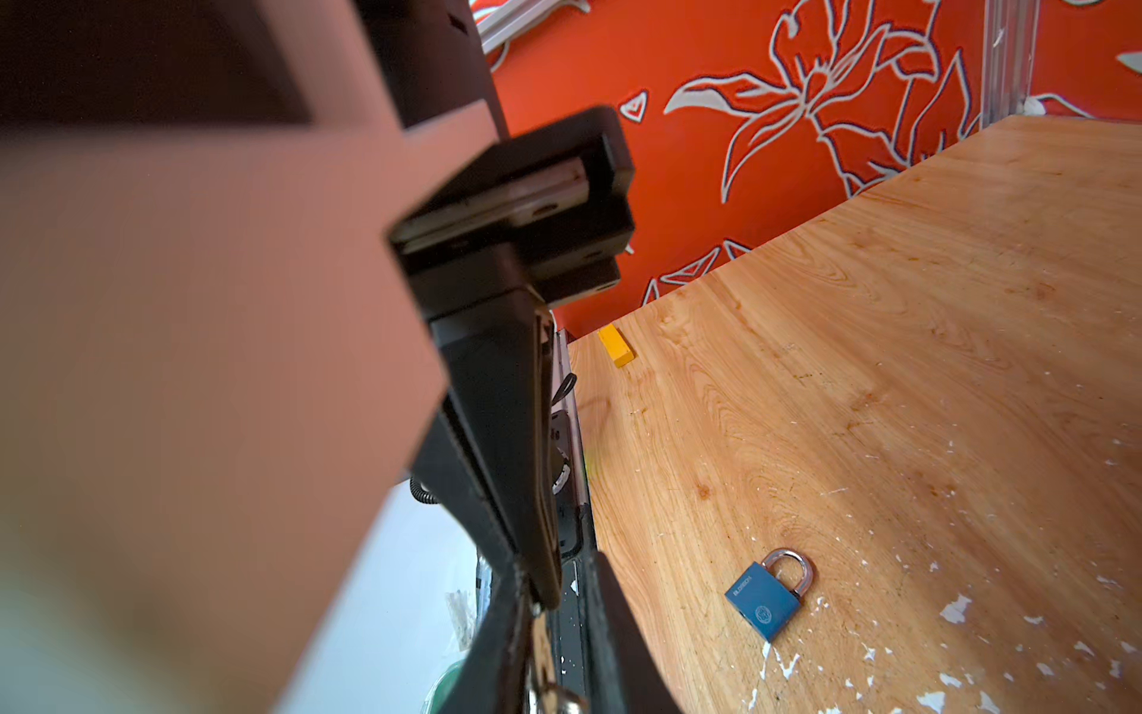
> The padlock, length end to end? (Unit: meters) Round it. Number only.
0.07
